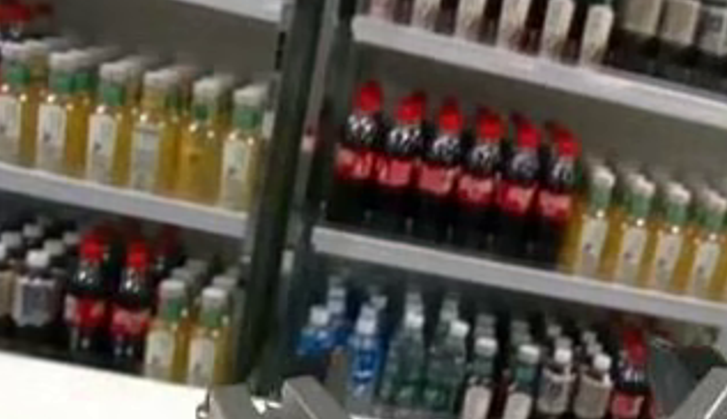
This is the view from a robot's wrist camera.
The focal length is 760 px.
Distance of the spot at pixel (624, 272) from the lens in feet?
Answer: Around 4.2 ft.
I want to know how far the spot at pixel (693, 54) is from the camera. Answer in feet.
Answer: I'd say 4.1 ft.
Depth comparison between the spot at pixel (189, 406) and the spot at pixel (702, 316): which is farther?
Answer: That's the spot at pixel (702, 316).
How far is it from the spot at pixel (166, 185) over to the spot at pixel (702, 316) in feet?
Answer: ~3.1 ft
